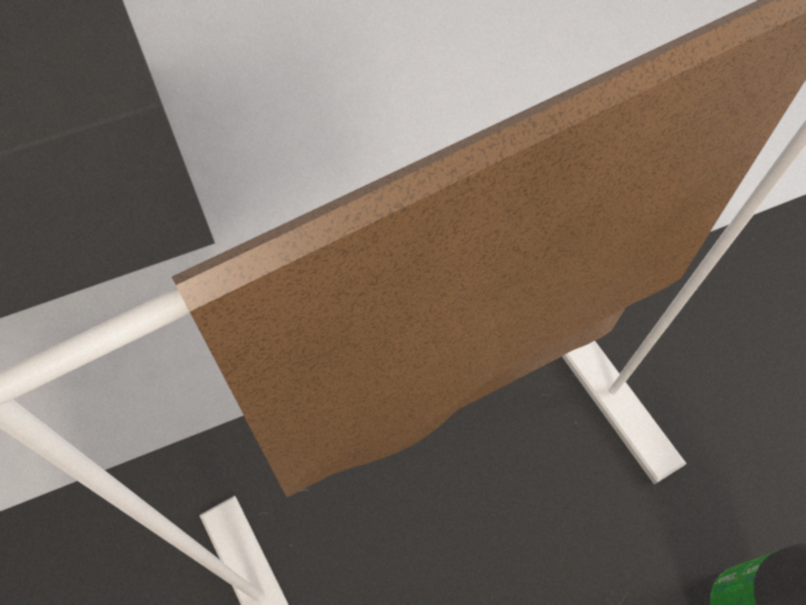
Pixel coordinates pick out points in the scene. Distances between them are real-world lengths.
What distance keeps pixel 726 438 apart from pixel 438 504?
0.250 meters

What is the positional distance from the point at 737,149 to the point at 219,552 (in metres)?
0.476

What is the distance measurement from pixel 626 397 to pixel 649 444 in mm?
43

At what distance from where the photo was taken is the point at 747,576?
51.8cm

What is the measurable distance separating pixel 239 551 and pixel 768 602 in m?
0.369

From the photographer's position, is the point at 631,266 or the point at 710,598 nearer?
the point at 631,266

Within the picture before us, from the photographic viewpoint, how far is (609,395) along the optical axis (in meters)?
0.667

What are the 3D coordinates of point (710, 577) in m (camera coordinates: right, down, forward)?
(0.232, 0.207, 0.597)

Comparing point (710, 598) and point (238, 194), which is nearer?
point (710, 598)

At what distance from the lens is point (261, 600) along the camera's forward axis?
578 millimetres

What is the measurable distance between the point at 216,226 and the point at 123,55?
392 millimetres

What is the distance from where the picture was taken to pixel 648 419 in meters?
0.658

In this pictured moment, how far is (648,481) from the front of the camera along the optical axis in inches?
25.49

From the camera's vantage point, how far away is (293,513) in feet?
2.072

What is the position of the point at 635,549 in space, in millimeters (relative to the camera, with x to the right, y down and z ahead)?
(184, 195, 624)

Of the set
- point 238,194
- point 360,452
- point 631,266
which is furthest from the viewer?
point 238,194

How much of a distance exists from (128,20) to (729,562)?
1052 mm

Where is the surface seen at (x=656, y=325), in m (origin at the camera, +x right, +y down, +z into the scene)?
(0.176, 0.016, 0.549)

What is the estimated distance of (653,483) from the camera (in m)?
0.645

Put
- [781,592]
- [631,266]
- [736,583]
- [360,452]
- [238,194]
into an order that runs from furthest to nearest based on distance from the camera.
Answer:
1. [238,194]
2. [736,583]
3. [781,592]
4. [360,452]
5. [631,266]

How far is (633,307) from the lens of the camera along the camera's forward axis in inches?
28.23

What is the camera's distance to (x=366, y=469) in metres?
0.648
